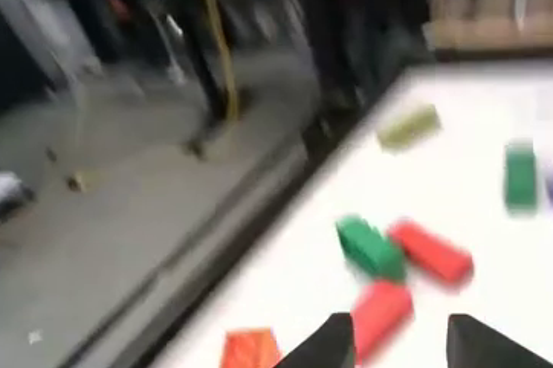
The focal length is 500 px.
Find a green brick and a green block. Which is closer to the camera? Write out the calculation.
Green brick: pixel (417, 124), depth: about 54.7 cm
Green block: pixel (376, 255), depth: about 36.1 cm
Depths: 36.1 < 54.7
Answer: green block
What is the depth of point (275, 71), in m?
3.731
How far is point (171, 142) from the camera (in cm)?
337.7
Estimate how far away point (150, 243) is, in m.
2.440
